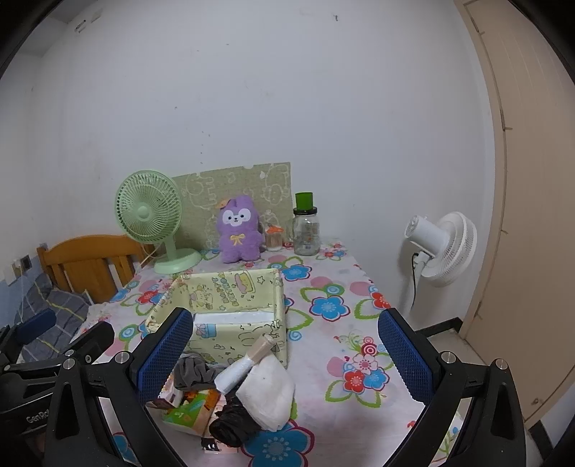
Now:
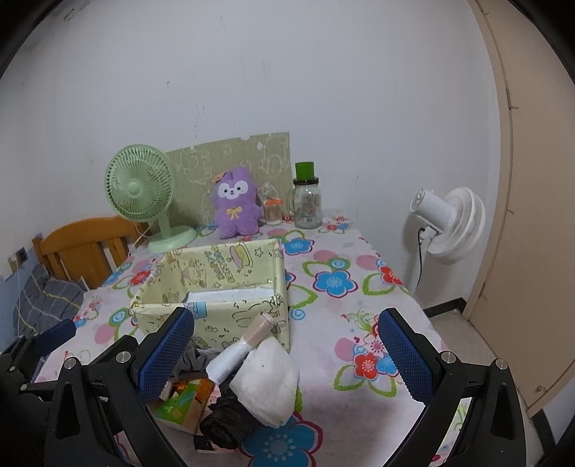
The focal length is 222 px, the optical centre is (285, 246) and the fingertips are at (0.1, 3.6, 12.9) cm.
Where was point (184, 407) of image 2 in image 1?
[193, 413]
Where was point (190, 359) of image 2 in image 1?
[201, 372]
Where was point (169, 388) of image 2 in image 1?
[181, 396]
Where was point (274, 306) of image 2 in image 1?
[274, 329]
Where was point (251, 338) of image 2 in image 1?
[255, 355]
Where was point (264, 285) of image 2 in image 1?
[265, 309]
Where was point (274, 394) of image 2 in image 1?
[273, 402]
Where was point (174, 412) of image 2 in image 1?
[184, 418]
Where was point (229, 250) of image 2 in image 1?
[234, 277]
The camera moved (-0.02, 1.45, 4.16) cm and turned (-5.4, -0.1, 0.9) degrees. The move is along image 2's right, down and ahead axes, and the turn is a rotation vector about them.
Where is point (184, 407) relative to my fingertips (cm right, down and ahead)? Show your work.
Same point in image 1: (193, 413)
Lens distortion: too large to triangulate
Depth by eye ≈ 16.2 cm
Right of the camera ≈ -10.3 cm
Down from the camera ≈ 16.3 cm
From the fingertips = (right, down, depth) − fingertips = (-10.3, 16.3, 16.2) − (0.1, 3.6, 12.9) = (-10.4, 12.7, 3.3) cm
If I closed now, would that point be between the fingertips? no
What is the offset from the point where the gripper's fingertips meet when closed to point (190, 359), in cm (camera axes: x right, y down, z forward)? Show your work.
Same point in image 1: (201, 372)
Lens distortion: significant, but it mostly cancels in the depth
Corrected for the turn = (201, 372) rotated by (5.4, 0.1, -0.9) degrees = (207, 347)
Parallax in x = 207 − 190 = 17 px
Pixels from centre = 207 − 285 = -78 px
Depth = (focal length × move right − pixels from centre × move ahead) / parallax = (222 × (-0.02) − (-78) × 4.16) / 17 = (-4.44 − (-324.48)) / 17 = 320.04 / 17 = 18.8 cm
Right of the camera ≈ -9.6 cm
Down from the camera ≈ 11.5 cm
From the fingertips = (right, down, depth) − fingertips = (-9.6, 11.5, 18.8) − (0.1, 3.6, 12.9) = (-9.7, 7.9, 5.9) cm
If I closed now, would that point be between the fingertips? no
